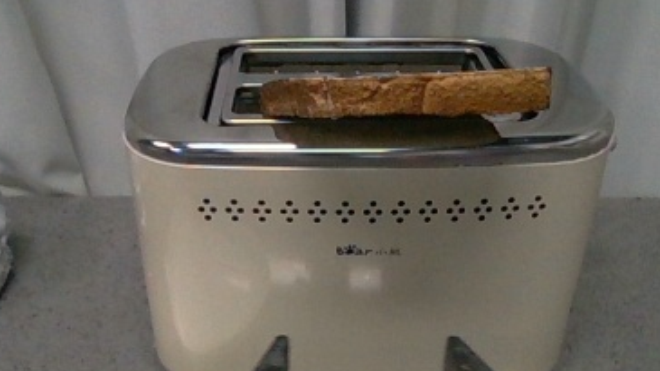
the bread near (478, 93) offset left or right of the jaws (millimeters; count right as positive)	+64
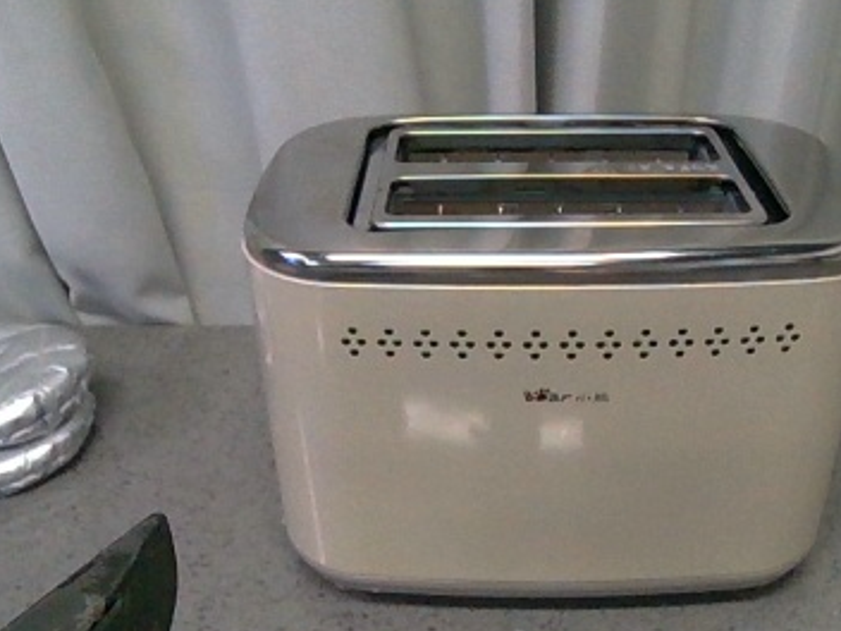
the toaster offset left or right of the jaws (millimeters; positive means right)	+24
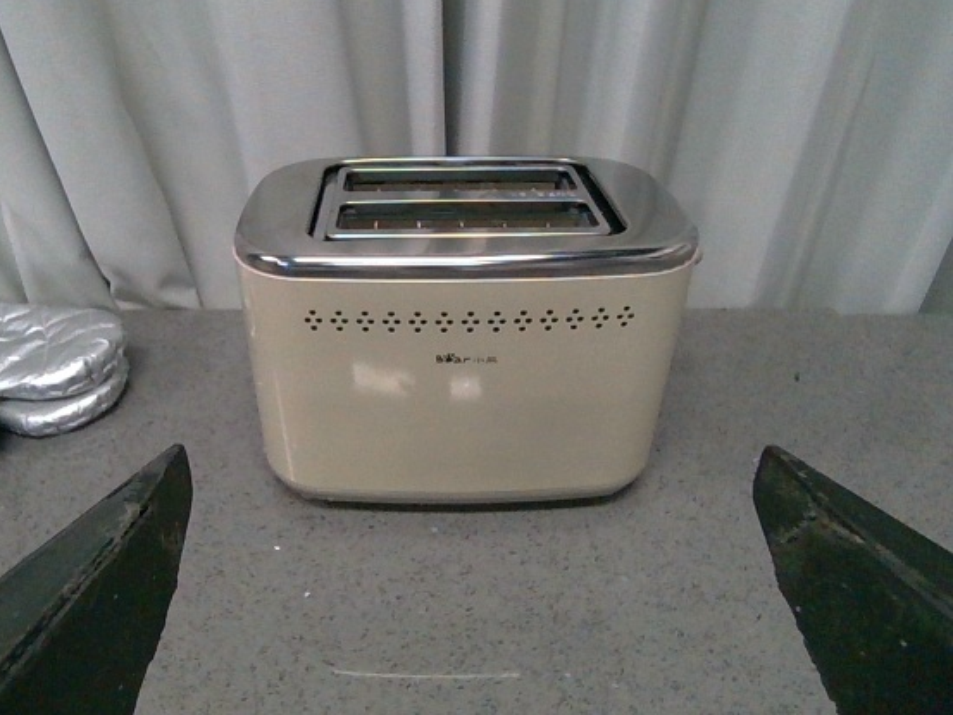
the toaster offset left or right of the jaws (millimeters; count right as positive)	+23
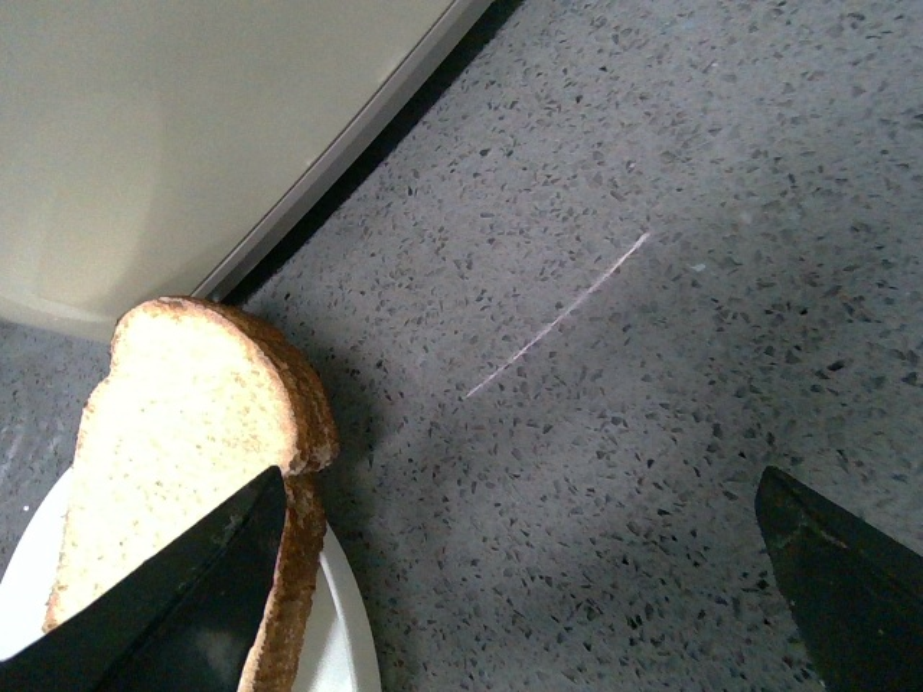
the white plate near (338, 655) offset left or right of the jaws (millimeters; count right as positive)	-41
